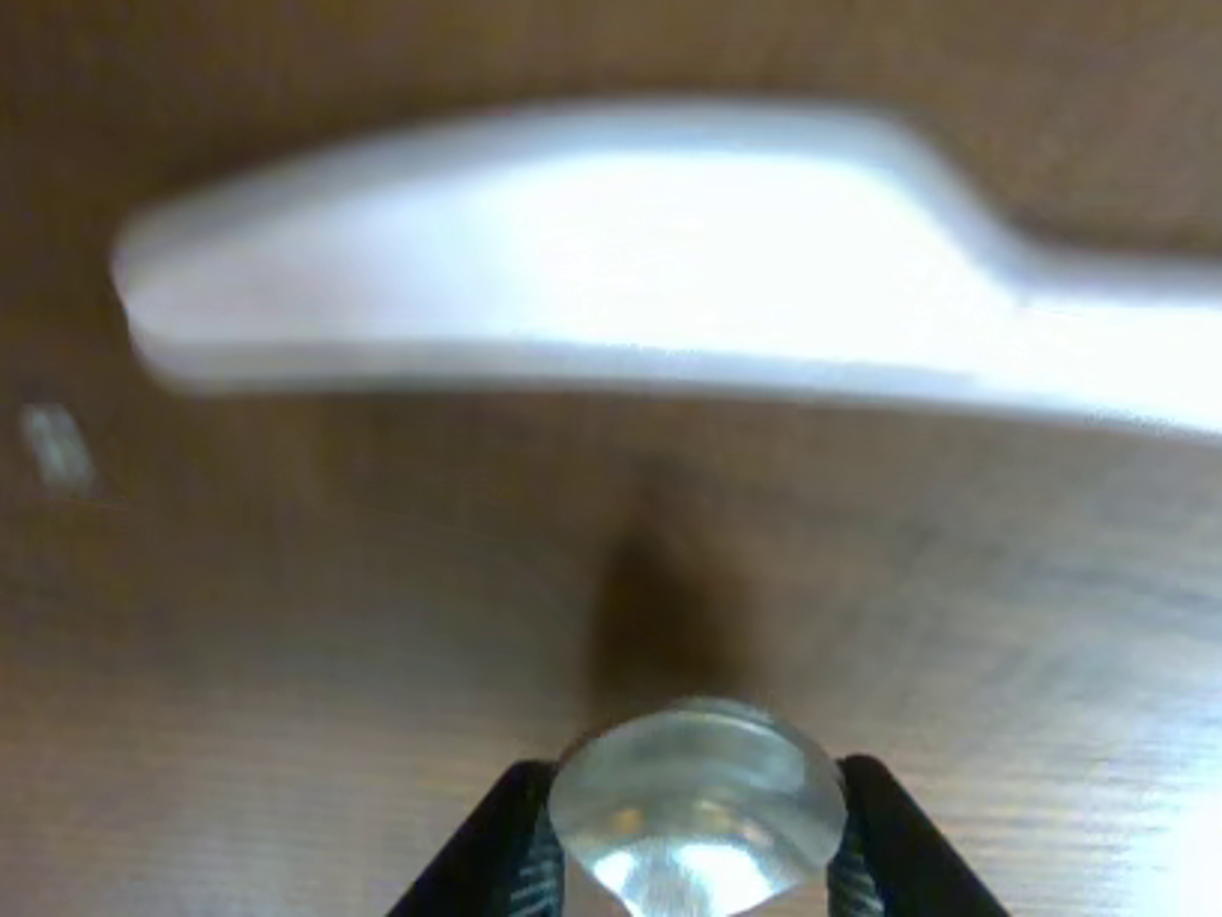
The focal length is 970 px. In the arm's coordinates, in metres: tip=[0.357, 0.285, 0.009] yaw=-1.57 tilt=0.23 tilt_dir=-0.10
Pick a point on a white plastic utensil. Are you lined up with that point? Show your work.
White plastic utensil: pixel (679, 243)
Going straight down, the gripper lands at: (696, 808)
Gap right in the image ≈ -0.002 m
Gap up in the image ≈ 0.054 m
Image right, in the arm's axes = (cos(yaw), sin(yaw)) = (cos(-1.57), sin(-1.57)) = (0.001, -1.000)
Image up, in the arm's axes = (-sin(yaw), cos(yaw)) = (1.000, 0.001)
Move = gap right × image right + gap up × image up = -0.002 × (0.001, -1.000) + 0.054 × (1.000, 0.001) = (0.054, 0.002) m
Goal = tip + move = (0.357, 0.285) + (0.054, 0.002) = (0.411, 0.287) m
Distance to move = √(0.054² + 0.002²) = 0.054 m
Lined up (within 0.02 m)? 0.054 ≥ 0.02, so no
